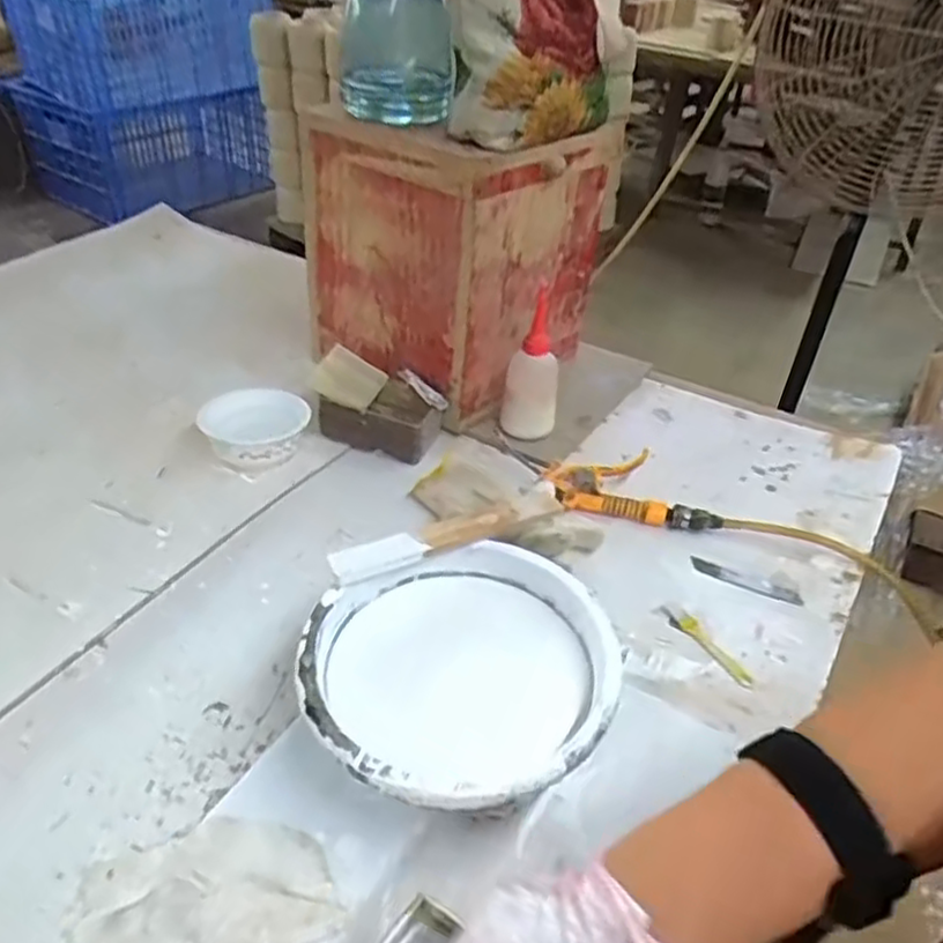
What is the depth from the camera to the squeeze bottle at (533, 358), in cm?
88.4
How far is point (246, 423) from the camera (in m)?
0.822
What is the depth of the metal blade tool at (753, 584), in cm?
74.4
